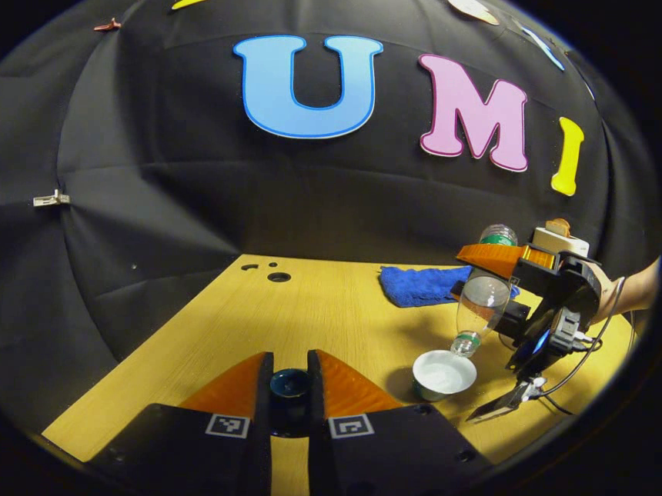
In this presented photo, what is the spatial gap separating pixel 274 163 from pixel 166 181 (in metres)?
0.295

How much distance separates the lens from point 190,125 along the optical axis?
1.466ft

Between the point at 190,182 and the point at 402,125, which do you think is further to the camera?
the point at 190,182

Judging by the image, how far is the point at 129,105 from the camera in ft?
1.228

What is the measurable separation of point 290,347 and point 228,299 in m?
0.188

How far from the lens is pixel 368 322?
1.354 ft

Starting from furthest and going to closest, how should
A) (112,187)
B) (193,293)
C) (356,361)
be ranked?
1. (193,293)
2. (112,187)
3. (356,361)

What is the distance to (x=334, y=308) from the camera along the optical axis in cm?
45.3

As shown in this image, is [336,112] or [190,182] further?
[190,182]

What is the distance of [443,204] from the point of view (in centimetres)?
57.7

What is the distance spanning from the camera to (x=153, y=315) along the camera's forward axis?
0.548 meters

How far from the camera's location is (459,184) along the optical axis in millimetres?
547

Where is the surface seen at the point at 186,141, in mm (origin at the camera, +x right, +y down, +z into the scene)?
(-336, -297, 466)

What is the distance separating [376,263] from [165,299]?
61.6 cm

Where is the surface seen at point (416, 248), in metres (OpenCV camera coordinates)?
(0.235, 0.001, 0.644)

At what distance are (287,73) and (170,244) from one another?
0.575m

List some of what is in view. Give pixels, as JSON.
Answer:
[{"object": "teacup lid", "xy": [290, 382]}]

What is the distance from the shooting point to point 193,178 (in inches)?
20.40
